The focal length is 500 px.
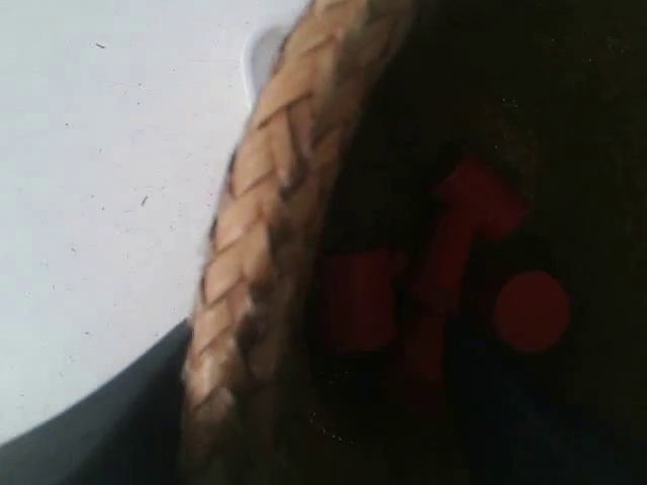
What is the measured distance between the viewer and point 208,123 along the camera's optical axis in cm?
30.5

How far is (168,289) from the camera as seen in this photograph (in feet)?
0.973

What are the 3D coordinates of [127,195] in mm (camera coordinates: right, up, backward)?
(-113, 14, -293)

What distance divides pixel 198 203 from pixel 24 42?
0.426 feet

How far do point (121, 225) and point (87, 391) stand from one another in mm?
95

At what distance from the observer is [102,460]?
0.066 m

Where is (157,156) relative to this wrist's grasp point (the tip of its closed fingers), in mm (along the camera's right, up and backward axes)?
(-100, 70, -178)

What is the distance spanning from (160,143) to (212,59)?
0.202ft

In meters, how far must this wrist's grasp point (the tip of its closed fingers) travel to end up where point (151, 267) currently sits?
0.203

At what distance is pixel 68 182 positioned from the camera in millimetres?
285

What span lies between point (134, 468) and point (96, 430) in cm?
1.1

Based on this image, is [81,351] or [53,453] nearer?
[53,453]

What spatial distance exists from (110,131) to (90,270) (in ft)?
0.265

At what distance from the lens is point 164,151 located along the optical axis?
0.979ft

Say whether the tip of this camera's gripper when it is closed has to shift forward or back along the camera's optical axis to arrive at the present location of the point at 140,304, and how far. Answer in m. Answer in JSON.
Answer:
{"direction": "forward", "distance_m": 0.173}

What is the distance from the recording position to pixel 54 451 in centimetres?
6.6

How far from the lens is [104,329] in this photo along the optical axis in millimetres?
288

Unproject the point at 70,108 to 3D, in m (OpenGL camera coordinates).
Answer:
(-0.143, 0.064, -0.287)

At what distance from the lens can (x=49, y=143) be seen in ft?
0.930

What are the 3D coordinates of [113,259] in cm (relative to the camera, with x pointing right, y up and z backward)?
(-12.0, -2.3, -29.0)

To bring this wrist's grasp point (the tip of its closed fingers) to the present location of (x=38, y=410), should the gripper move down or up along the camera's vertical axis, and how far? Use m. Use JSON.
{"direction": "down", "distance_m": 0.074}

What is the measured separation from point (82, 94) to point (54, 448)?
0.867 ft

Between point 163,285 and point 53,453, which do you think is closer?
point 53,453

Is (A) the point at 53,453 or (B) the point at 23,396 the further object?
(B) the point at 23,396

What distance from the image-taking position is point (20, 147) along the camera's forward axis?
11.03 inches
